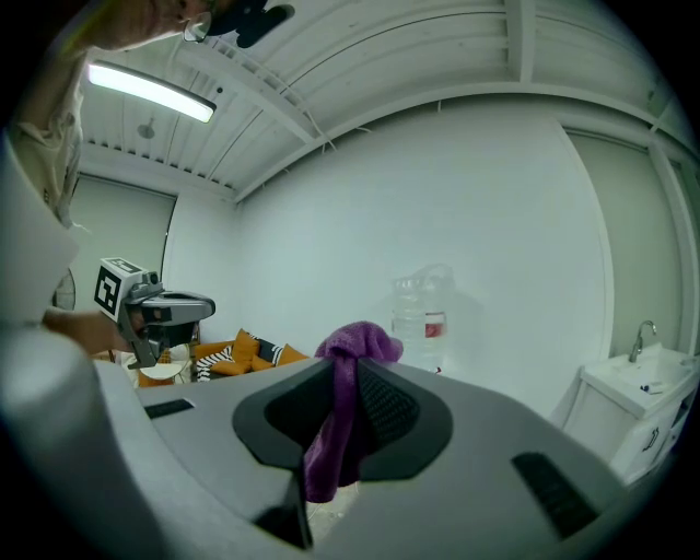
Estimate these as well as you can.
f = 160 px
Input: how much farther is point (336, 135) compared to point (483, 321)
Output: 0.59 m
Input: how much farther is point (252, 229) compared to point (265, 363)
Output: 0.82 m
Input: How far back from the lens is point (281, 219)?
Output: 1.86 m
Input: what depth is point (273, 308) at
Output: 1.75 m
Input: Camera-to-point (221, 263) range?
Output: 2.29 m
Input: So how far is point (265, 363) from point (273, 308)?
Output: 0.60 m
